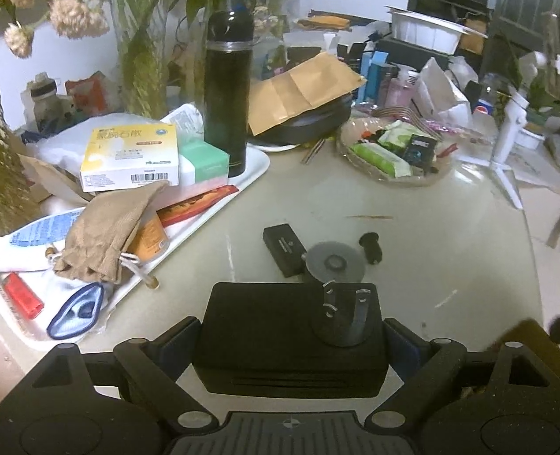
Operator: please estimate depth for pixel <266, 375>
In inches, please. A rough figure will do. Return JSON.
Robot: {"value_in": 5}
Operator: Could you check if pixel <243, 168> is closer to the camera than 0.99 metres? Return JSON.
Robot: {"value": true}
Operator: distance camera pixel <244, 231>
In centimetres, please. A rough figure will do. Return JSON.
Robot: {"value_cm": 39}
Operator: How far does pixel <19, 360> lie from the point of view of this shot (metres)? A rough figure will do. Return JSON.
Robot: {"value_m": 0.22}
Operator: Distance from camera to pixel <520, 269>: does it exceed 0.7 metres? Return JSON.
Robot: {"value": false}
